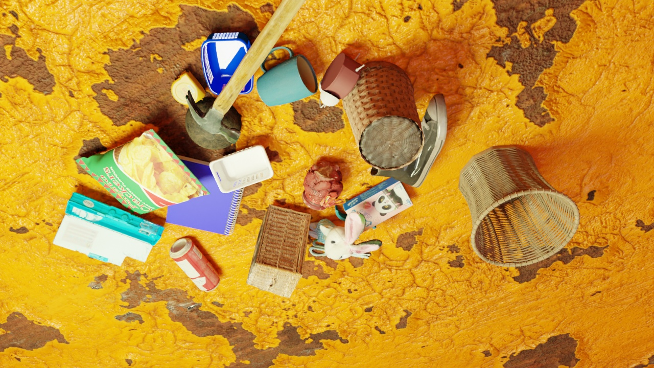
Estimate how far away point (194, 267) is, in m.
1.24
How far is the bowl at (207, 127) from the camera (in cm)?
101.3
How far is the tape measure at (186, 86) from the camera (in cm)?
97.0
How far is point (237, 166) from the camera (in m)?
1.04
